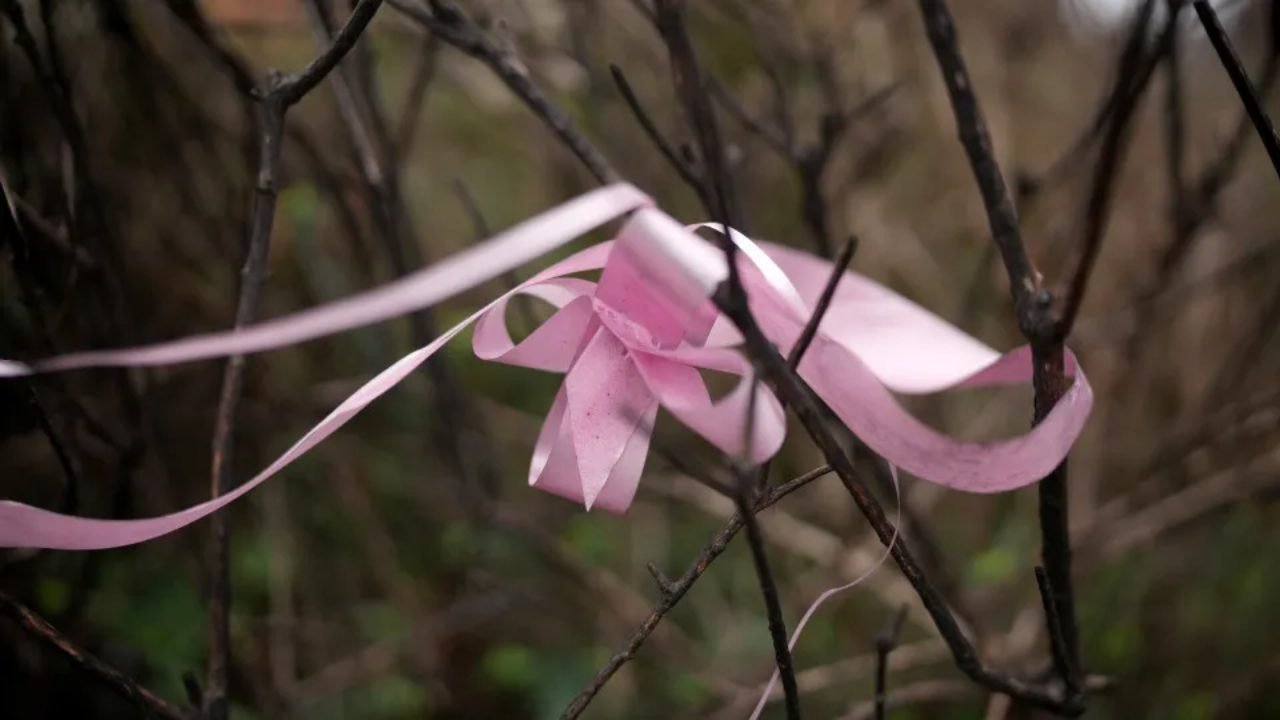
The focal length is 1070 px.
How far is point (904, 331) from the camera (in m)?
0.41
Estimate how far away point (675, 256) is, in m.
0.27
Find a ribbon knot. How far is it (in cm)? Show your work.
Location: (630, 367)
Edge pixels: (595, 506), (667, 218)
Apparent size = √((667 − 595)² + (506 − 218)²) = 297 px
Actual size ≈ 9.0 cm
Distance from the camera = focal length × actual size / apparent size = 1070 × 9.0 / 297 = 32.4 cm
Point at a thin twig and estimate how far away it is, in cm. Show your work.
Location: (656, 135)
Edge pixels: (610, 66), (707, 204)
Apparent size = √((707 − 610)² + (204 − 66)²) = 169 px
Actual size ≈ 6.6 cm
Distance from the camera = focal length × actual size / apparent size = 1070 × 6.6 / 169 = 41.8 cm
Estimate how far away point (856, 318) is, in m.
0.41
